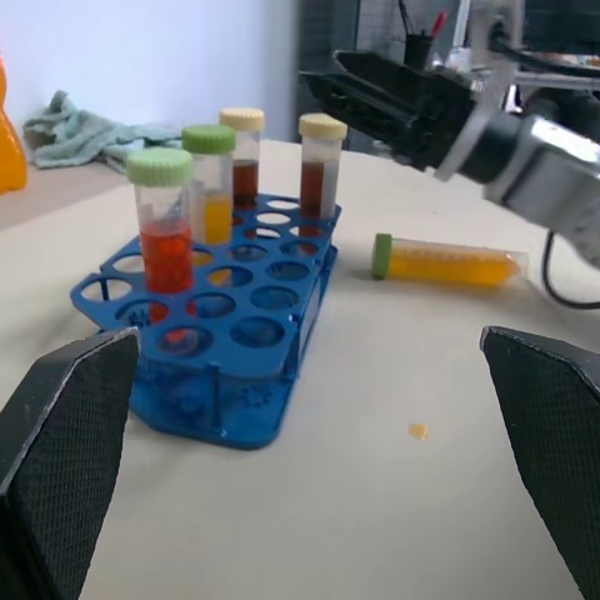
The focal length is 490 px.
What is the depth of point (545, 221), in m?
0.319
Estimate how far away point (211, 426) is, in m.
0.237
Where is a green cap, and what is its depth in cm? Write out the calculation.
Location: (155, 168)
Edge pixels: (128, 167), (191, 167)
Apparent size = 191 - 128 = 63 px
Actual size: about 3.1 cm
Depth = focal length * actual size / apparent size = 490 * 3.1 / 63 = 24.1 cm
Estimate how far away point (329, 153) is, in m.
0.354
